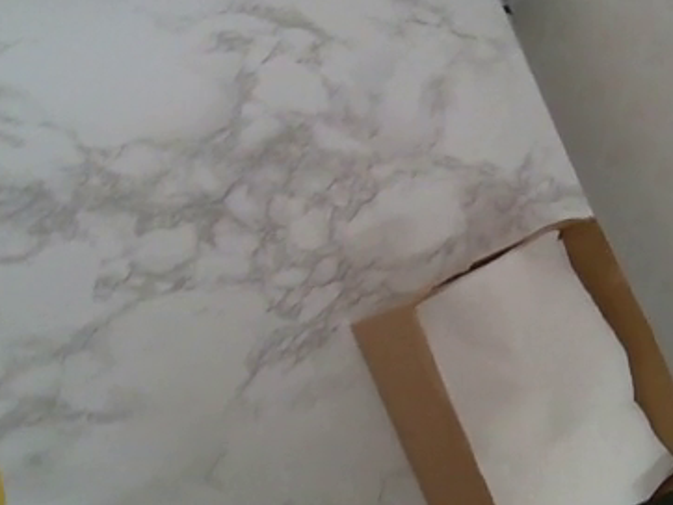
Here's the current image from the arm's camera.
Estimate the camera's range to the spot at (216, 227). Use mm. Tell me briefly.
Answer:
Measured from the camera, the spot at (216, 227) is 410 mm away.
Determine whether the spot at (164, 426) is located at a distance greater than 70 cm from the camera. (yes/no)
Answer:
no
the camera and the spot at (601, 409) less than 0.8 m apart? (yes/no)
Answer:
yes
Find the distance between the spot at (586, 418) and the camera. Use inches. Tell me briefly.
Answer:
From the viewpoint of this photo, the spot at (586, 418) is 20.1 in away.
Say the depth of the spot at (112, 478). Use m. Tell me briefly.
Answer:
Measured from the camera, the spot at (112, 478) is 0.336 m away.
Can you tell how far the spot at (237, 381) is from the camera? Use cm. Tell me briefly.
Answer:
The distance from the camera to the spot at (237, 381) is 38.7 cm.
